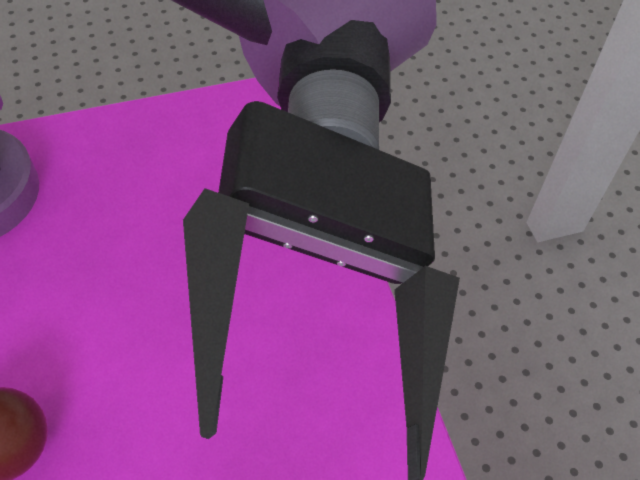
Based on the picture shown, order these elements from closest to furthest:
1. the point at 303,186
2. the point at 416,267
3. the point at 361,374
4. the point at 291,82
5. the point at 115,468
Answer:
the point at 303,186 < the point at 416,267 < the point at 291,82 < the point at 115,468 < the point at 361,374

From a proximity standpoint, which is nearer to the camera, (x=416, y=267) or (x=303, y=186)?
(x=303, y=186)

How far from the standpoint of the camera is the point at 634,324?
4.643 ft

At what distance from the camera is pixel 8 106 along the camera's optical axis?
170.5cm

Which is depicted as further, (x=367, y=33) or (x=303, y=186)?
(x=367, y=33)

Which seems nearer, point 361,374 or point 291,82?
point 291,82

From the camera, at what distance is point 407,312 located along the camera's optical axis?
404 millimetres

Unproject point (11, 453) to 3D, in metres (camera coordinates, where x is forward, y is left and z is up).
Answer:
(0.496, 0.209, -0.145)

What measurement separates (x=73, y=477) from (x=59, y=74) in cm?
143.0

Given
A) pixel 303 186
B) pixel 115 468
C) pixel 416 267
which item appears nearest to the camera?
pixel 303 186

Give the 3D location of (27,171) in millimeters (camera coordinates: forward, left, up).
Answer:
(659, 264, 62)

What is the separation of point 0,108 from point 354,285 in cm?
33.0

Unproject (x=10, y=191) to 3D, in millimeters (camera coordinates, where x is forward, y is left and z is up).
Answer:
(643, 272, 43)

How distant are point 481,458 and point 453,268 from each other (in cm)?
38.7

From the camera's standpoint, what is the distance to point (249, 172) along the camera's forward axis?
14.48 inches

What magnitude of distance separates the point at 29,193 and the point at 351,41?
0.369m

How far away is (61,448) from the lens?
550 mm

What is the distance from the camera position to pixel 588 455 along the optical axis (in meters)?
1.268

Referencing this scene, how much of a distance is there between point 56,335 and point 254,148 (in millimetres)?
318

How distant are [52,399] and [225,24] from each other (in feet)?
1.046

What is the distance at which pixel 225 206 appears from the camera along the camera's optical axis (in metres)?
0.355

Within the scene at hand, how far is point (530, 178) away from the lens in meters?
1.617

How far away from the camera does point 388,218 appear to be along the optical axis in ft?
1.312
